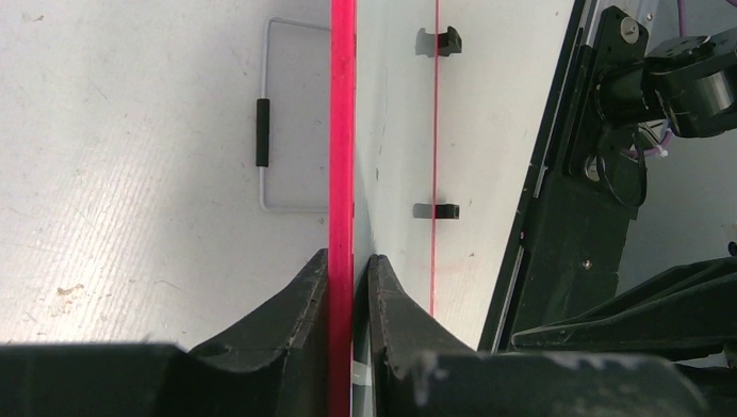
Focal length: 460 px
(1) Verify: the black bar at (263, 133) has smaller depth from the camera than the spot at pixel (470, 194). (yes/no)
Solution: yes
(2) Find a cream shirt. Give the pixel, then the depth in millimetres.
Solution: no cream shirt in view
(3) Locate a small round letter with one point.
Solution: no small round letter visible
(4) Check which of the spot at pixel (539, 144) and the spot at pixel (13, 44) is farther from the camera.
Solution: spot at pixel (539, 144)
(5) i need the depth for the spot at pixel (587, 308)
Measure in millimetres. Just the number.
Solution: 508
